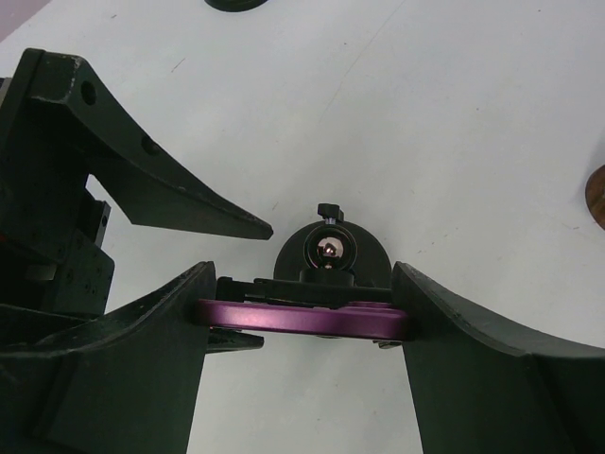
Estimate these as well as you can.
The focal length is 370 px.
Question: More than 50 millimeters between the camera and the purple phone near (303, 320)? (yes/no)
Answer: Yes

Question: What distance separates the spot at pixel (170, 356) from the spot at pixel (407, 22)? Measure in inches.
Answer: 19.9 inches

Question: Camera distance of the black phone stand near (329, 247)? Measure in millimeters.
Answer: 195 millimeters

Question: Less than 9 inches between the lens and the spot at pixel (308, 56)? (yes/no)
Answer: No

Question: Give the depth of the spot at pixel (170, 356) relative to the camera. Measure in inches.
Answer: 3.9 inches

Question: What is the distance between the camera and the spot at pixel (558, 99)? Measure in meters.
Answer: 0.416 meters

